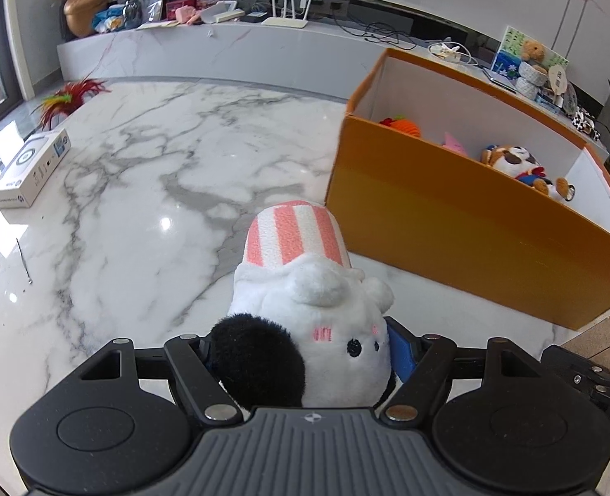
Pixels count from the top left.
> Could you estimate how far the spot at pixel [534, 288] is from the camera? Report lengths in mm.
Estimated at 200 mm.
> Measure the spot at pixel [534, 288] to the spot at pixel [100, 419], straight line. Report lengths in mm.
Straight line: 277 mm.
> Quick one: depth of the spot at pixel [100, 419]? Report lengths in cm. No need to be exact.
Roughly 5 cm from the viewpoint.
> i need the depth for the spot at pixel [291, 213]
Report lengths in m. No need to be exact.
Its depth is about 0.14 m.
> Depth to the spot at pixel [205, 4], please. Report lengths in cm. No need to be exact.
Somewhere near 121 cm.
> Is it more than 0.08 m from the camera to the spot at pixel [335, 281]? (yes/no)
Yes.
